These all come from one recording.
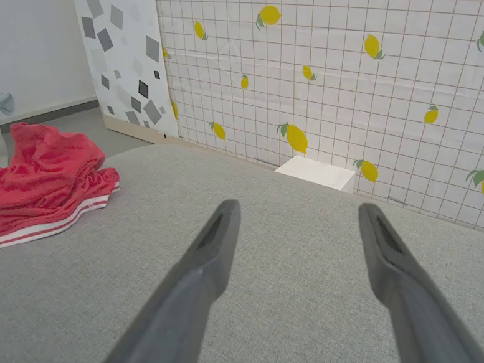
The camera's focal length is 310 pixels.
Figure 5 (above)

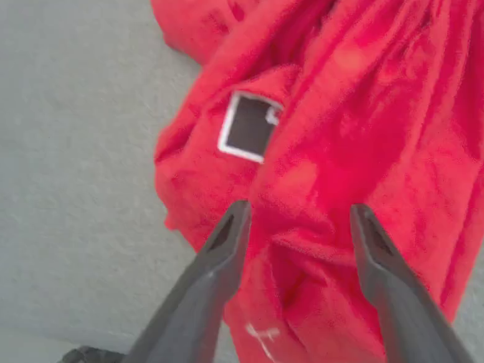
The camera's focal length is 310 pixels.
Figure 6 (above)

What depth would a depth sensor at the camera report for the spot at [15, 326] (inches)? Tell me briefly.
It's about 10.1 inches away.
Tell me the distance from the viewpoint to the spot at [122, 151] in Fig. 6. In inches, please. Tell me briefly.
Its depth is about 9.0 inches.
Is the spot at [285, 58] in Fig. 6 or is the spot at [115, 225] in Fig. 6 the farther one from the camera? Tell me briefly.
The spot at [115, 225] in Fig. 6.
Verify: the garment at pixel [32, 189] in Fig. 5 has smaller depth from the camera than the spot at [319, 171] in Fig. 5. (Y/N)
Y
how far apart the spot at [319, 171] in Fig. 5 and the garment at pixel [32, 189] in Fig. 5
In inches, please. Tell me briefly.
It comes to 29.6 inches.
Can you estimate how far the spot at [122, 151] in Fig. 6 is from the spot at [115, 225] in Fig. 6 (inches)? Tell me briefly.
2.0 inches
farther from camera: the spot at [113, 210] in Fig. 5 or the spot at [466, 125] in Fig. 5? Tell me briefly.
I think the spot at [466, 125] in Fig. 5.
